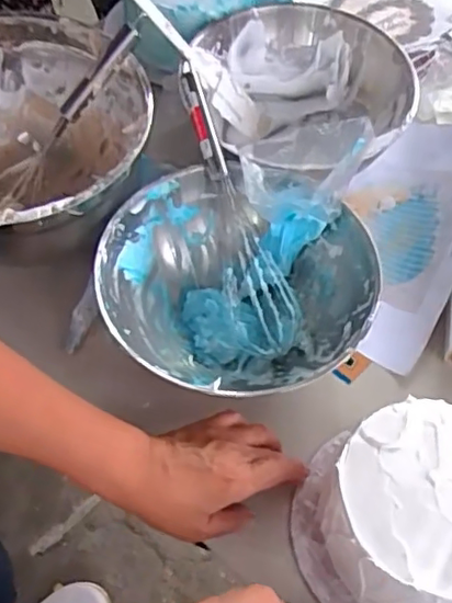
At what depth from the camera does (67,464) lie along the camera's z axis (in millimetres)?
447

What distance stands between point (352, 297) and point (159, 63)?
0.409 meters

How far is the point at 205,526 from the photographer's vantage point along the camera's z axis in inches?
19.38

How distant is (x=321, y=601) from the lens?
502 millimetres

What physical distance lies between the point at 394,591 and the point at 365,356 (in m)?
0.243

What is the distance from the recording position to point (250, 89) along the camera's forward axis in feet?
2.621

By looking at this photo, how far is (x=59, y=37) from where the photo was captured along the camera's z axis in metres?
0.683

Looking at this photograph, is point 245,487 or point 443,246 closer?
point 245,487

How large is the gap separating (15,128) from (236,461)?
1.565 ft

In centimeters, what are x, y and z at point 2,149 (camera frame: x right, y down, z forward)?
(-25.0, -16.7, 74.6)

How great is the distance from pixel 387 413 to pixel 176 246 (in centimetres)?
27.8

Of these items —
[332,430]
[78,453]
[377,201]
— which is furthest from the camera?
[377,201]

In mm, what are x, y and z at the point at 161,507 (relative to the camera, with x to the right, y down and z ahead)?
(-48, 155, 468)

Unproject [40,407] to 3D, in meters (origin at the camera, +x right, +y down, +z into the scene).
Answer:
(-0.129, 0.074, 0.441)

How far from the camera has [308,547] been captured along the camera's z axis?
0.524 meters

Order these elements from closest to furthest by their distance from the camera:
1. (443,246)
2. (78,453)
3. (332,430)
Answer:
(78,453) → (332,430) → (443,246)

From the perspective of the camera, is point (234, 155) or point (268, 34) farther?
point (268, 34)

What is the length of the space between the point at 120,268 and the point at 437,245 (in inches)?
13.06

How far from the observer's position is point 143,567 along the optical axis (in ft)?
4.064

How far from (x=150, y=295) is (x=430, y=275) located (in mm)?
286

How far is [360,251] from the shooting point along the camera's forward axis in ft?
1.976

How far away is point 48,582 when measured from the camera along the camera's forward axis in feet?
3.989

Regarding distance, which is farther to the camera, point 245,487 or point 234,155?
point 234,155
